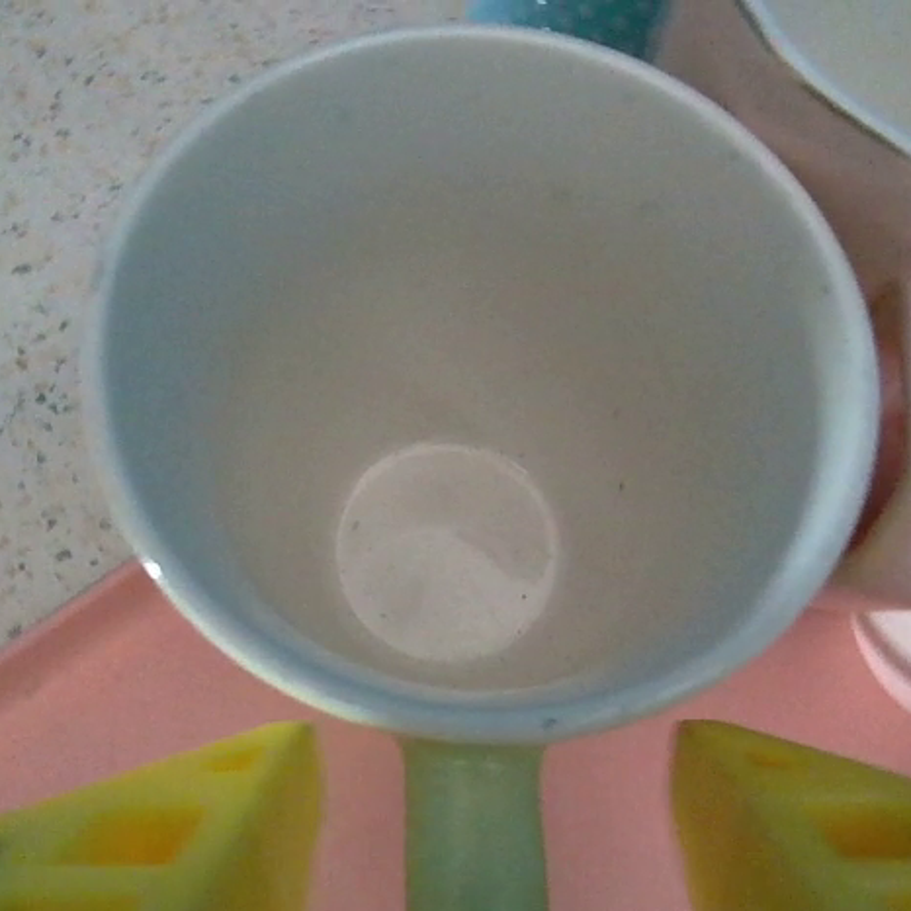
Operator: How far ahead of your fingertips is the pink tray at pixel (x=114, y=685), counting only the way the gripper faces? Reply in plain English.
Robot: 5.4 cm in the pointing direction.
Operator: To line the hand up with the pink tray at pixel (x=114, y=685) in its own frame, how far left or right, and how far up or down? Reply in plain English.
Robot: Shift 7.8 cm to the left and 3.6 cm down.
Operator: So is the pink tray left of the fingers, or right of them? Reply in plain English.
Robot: Looks like left.
